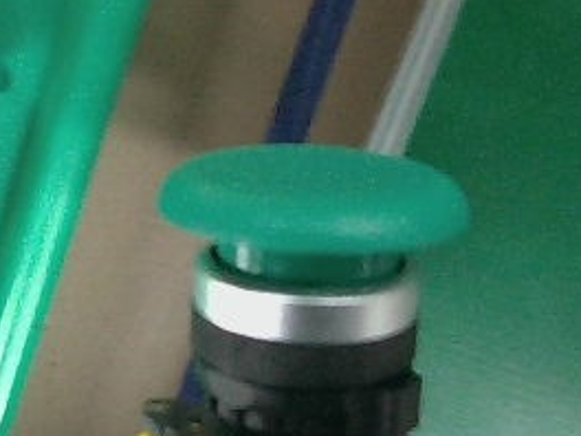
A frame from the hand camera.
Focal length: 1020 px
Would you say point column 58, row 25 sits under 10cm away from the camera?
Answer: no
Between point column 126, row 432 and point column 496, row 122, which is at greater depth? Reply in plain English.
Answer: Point column 126, row 432.
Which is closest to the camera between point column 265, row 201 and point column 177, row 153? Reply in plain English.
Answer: Point column 265, row 201 is in front.
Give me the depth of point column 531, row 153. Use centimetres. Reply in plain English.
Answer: Roughly 19.2cm.
